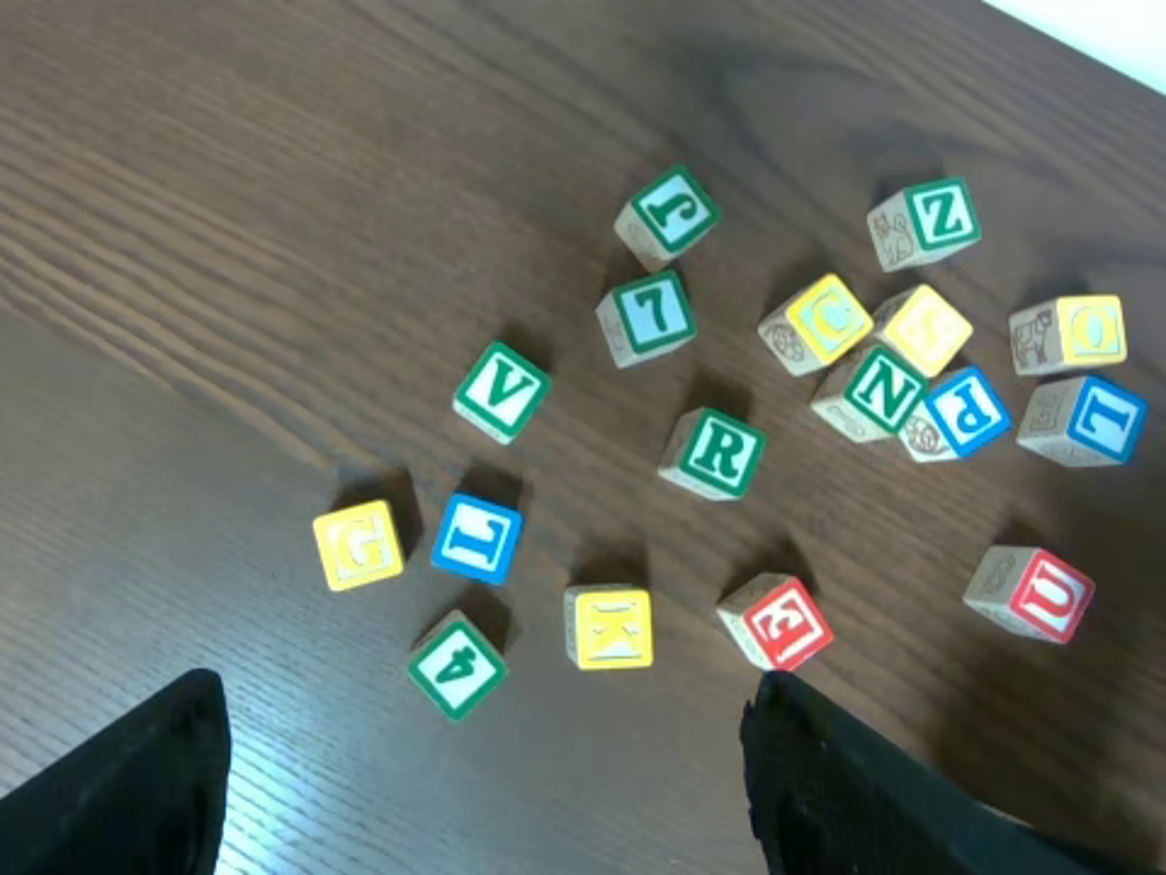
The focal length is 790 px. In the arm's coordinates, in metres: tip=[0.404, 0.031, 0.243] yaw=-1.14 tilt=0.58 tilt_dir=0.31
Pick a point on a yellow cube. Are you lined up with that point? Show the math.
Yellow cube: pixel (355, 533)
Where the gripper would land: (429, 584)
Error right in the picture ≈ -0.030 m
Error up in the picture ≈ 0.021 m
Picture right, in the arm's axes = (cos(yaw), sin(yaw)) = (cos(-1.14), sin(-1.14)) = (0.418, -0.909)
Picture up, in the arm's axes = (-sin(yaw), cos(yaw)) = (0.909, 0.418)
Move = error right × picture right + error up × picture up = -0.030 × (0.418, -0.909) + 0.021 × (0.909, 0.418) = (0.007, 0.036) m
Goal = tip + move = (0.404, 0.031) + (0.007, 0.036) = (0.411, 0.067) m
Distance to move = √(0.007² + 0.036²) = 0.037 m
Lined up (within 0.02 m)? 0.037 ≥ 0.02, so no
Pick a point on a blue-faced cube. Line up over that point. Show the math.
Blue-faced cube: pixel (479, 533)
Where the gripper would land: (429, 584)
Error right in the picture ≈ 0.019 m
Error up in the picture ≈ 0.022 m
Picture right, in the arm's axes = (cos(yaw), sin(yaw)) = (cos(-1.14), sin(-1.14)) = (0.418, -0.909)
Picture up, in the arm's axes = (-sin(yaw), cos(yaw)) = (0.909, 0.418)
Move = error right × picture right + error up × picture up = 0.019 × (0.418, -0.909) + 0.022 × (0.909, 0.418) = (0.028, -0.008) m
Goal = tip + move = (0.404, 0.031) + (0.028, -0.008) = (0.432, 0.023) m
Distance to move = √(0.028² + (-0.008)²) = 0.029 m
Lined up before moving (within 0.02 m)? 0.029 ≥ 0.02, so no
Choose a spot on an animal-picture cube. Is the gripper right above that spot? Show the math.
Animal-picture cube: pixel (812, 329)
Where the gripper would land: (429, 584)
Error right in the picture ≈ 0.158 m
Error up in the picture ≈ 0.110 m
Picture right, in the arm's axes = (cos(yaw), sin(yaw)) = (cos(-1.14), sin(-1.14)) = (0.418, -0.909)
Picture up, in the arm's axes = (-sin(yaw), cos(yaw)) = (0.909, 0.418)
Move = error right × picture right + error up × picture up = 0.158 × (0.418, -0.909) + 0.110 × (0.909, 0.418) = (0.166, -0.098) m
Goal = tip + move = (0.404, 0.031) + (0.166, -0.098) = (0.570, -0.067) m
Distance to move = √(0.166² + (-0.098)²) = 0.193 m
Lined up (within 0.02 m)? 0.193 ≥ 0.02, so no
